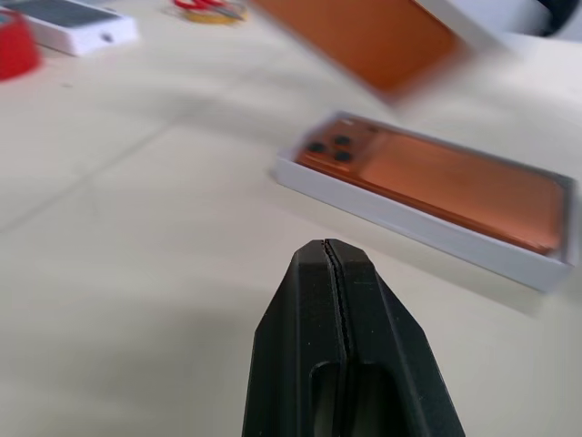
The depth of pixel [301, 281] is 7.0 cm.
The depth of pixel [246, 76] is 37.0 cm.
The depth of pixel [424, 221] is 19.8 cm.
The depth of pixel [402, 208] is 20.2 cm.
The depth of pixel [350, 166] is 22.3 cm.
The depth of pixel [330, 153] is 23.3 cm.
